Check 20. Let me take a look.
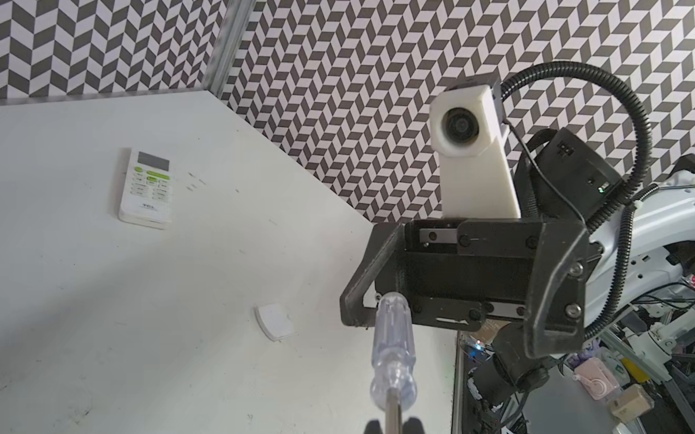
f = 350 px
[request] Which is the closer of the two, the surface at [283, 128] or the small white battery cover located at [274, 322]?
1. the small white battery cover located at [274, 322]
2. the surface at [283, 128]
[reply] 1
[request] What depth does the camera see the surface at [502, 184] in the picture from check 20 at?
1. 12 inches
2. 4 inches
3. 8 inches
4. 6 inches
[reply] 3
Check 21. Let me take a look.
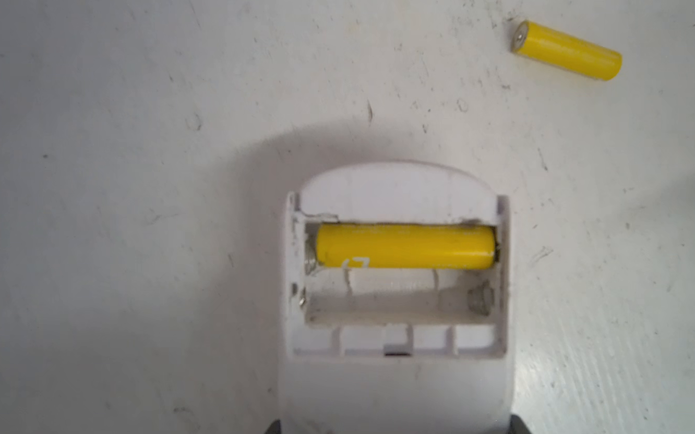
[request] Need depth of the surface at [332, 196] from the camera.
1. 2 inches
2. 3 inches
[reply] 2
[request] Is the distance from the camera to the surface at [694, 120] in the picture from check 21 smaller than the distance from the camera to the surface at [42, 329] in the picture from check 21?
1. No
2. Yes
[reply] 1
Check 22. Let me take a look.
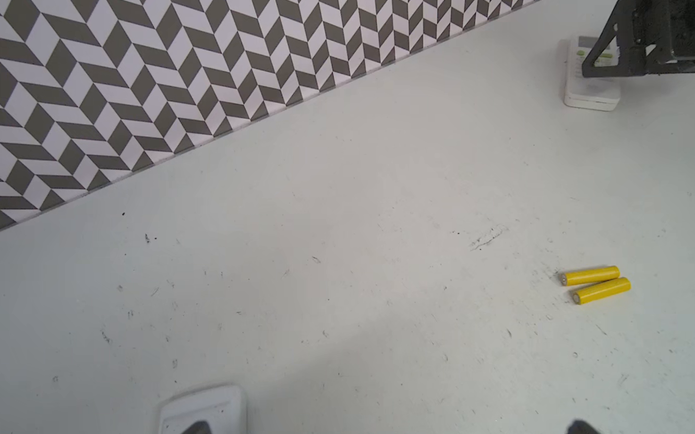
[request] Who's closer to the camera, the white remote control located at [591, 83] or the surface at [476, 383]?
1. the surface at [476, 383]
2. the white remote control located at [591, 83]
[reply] 1
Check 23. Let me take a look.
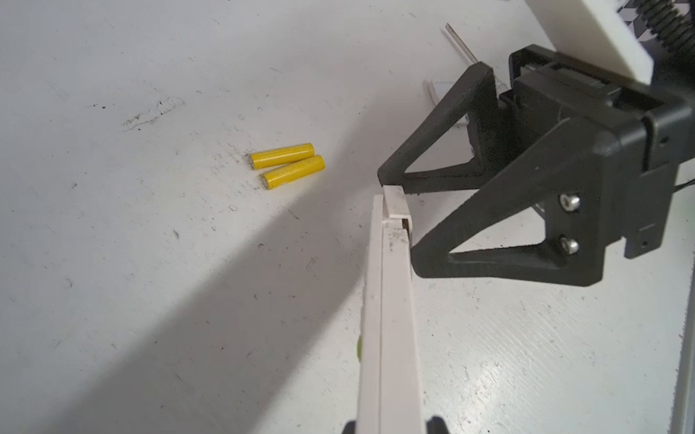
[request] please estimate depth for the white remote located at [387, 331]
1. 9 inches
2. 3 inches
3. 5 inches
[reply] 2
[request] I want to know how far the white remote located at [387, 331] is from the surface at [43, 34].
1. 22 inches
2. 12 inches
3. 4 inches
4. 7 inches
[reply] 2
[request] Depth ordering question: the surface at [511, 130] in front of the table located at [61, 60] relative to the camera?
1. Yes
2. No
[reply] 1
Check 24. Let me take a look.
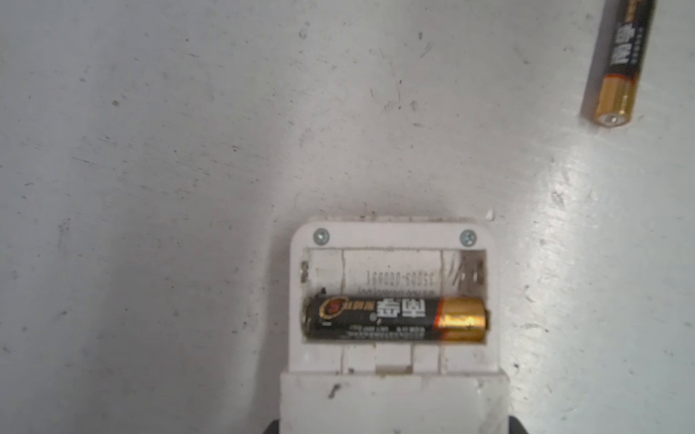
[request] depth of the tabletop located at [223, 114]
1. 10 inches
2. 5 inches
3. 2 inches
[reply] 2
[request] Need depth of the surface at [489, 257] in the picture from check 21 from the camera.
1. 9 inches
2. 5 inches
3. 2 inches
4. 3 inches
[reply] 4
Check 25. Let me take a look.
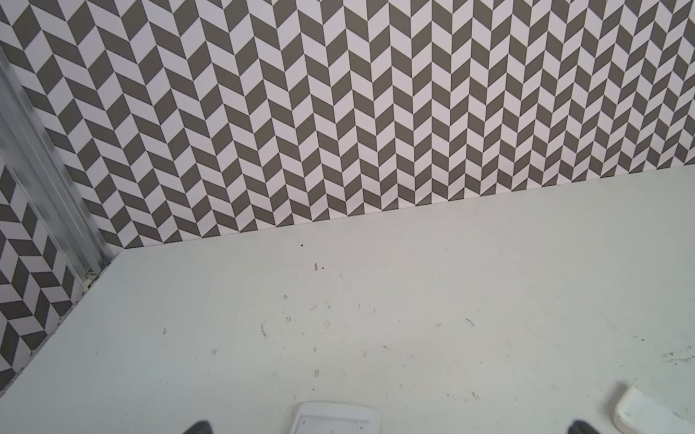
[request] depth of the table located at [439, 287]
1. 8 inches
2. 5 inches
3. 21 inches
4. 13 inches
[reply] 4
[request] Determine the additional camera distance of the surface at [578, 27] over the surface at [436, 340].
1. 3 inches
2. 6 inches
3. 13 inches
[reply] 2
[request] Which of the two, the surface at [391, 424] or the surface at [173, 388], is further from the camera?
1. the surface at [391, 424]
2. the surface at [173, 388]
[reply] 2
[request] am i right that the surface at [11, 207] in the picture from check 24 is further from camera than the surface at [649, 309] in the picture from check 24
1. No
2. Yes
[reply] 2
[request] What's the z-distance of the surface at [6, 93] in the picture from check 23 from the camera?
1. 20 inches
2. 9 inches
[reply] 2
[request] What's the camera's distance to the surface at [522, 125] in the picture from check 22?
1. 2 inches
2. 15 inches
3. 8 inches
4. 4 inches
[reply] 2
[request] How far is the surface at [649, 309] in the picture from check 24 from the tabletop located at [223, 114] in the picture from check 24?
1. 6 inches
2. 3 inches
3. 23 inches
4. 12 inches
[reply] 1
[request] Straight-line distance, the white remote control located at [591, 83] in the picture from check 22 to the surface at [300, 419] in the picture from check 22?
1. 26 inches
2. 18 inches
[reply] 2
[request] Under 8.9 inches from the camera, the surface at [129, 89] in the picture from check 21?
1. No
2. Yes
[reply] 2
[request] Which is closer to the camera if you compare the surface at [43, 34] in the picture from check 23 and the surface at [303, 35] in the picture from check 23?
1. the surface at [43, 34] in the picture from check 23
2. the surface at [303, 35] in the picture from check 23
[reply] 1
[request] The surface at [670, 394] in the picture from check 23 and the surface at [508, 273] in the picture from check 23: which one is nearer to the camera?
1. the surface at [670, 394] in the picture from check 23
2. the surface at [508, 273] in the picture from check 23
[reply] 2
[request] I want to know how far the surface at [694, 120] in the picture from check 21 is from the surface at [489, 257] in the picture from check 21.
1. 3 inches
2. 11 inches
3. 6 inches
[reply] 3
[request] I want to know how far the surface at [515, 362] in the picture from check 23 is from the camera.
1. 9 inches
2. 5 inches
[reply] 1
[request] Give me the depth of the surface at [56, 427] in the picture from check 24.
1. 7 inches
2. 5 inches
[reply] 2
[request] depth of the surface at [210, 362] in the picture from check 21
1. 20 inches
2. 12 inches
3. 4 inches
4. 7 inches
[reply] 3
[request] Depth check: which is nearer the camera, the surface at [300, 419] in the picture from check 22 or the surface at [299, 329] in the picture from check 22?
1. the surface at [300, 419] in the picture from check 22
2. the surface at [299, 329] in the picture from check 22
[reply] 1
